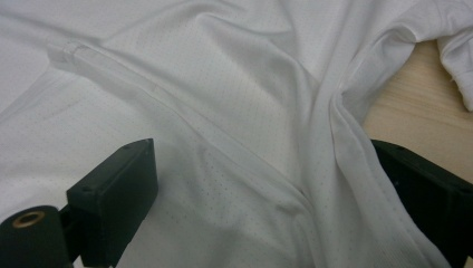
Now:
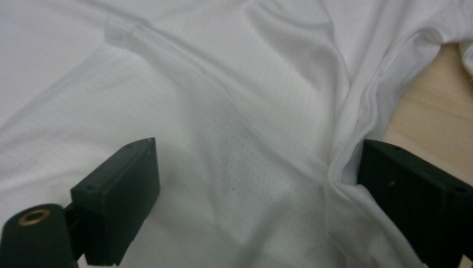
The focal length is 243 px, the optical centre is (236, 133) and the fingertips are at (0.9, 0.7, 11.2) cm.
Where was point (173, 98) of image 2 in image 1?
[125, 119]
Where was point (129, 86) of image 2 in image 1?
[77, 110]
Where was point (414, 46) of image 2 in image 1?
[382, 49]
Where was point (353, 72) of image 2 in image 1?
[318, 79]
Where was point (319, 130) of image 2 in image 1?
[283, 145]
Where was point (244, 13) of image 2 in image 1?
[200, 23]
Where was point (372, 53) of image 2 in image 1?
[338, 56]
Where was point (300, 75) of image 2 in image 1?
[260, 85]
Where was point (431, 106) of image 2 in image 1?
[407, 113]
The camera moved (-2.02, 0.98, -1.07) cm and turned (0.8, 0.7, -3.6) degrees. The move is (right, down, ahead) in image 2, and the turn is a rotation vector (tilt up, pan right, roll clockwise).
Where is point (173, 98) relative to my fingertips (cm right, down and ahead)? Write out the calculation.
Match in image 1: (125, 119)
Lens distortion: small
With the camera's turn undone = (125, 119) rotated by (-0.8, -0.7, 3.6) degrees = (122, 115)
Disparity in x = 122 − 173 = -51 px
Pixels from centre = 122 − 236 = -114 px
Depth = (focal length × move right − pixels from centre × move ahead) ÷ disparity = (243 × (-2.02) − (-114) × (-1.07)) ÷ (-51) = (-490.86 − 121.98) ÷ (-51) = -612.84 ÷ (-51) = 12.0 cm
Right of the camera = (x − centre x) × depth ÷ focal length = (173 − 236) × 12.0 ÷ 243 = -3.1 cm
Down from the camera = (y − centre y) × depth ÷ focal length = (98 − 133) × 12.0 ÷ 243 = -1.7 cm
Offset = (right, down, depth) − fingertips = (-3.1, -1.7, 12.0) − (0.9, 0.7, 11.2) = (-4.0, -2.4, 0.8) cm
If I closed now, would that point be between the fingertips? no
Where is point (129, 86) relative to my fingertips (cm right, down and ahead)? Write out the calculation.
Match in image 1: (77, 110)
Lens distortion: small
With the camera's turn undone = (77, 110) rotated by (-0.8, -0.7, 3.6) degrees = (75, 103)
Disparity in x = 75 − 129 = -54 px
Pixels from centre = 75 − 236 = -161 px
Depth = (focal length × move right − pixels from centre × move ahead) ÷ disparity = (243 × (-2.02) − (-161) × (-1.07)) ÷ (-54) = (-490.86 − 172.27) ÷ (-54) = -663.13 ÷ (-54) = 12.3 cm
Right of the camera = (x − centre x) × depth ÷ focal length = (129 − 236) × 12.3 ÷ 243 = -5.4 cm
Down from the camera = (y − centre y) × depth ÷ focal length = (86 − 133) × 12.3 ÷ 243 = -2.4 cm
Offset = (right, down, depth) − fingertips = (-5.4, -2.4, 12.3) − (0.9, 0.7, 11.2) = (-6.3, -3.1, 1.1) cm
If I closed now, would that point be between the fingertips? no
